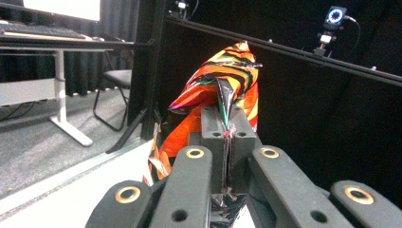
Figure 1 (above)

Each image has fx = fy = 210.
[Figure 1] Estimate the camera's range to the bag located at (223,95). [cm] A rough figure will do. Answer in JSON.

{"result_cm": 10}

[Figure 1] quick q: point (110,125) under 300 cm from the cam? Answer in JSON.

{"result": true}

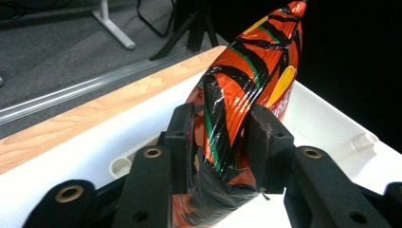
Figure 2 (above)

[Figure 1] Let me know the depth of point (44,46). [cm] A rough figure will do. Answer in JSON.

{"result_cm": 87}

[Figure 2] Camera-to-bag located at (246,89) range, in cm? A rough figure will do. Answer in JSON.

{"result_cm": 10}

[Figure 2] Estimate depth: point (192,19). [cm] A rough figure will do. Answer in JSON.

{"result_cm": 129}

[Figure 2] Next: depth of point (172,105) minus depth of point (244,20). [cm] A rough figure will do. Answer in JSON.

{"result_cm": -94}

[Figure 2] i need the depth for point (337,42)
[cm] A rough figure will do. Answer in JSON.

{"result_cm": 98}

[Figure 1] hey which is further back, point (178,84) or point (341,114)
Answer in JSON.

{"result": "point (178,84)"}

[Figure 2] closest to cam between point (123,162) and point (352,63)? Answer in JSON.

{"result": "point (123,162)"}

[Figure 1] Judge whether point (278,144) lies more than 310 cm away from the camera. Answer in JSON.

{"result": false}

